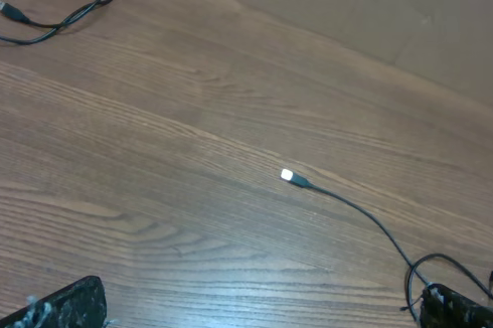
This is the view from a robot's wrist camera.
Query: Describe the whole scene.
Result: A brown wood-grain surface fills most of the view, with a plain grey-brown area beyond its edge at the top right. A dark cable with a pale-tipped connector runs from near the middle to a loop at the lower right, and part of another dark cable is in the top left corner. Two dark gripper fingers show at the bottom left and bottom right.
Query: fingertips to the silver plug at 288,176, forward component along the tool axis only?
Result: Around 37.3 cm to go.
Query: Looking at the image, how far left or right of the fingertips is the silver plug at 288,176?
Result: About 3.0 cm right, I think.
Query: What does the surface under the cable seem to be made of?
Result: Wood or wood-look laminate
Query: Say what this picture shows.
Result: A thin dark cable with a pale-tipped connector lies on a brown wood-grain surface, with another dark cable in the top left corner and dark gripper fingers at the bottom edge.
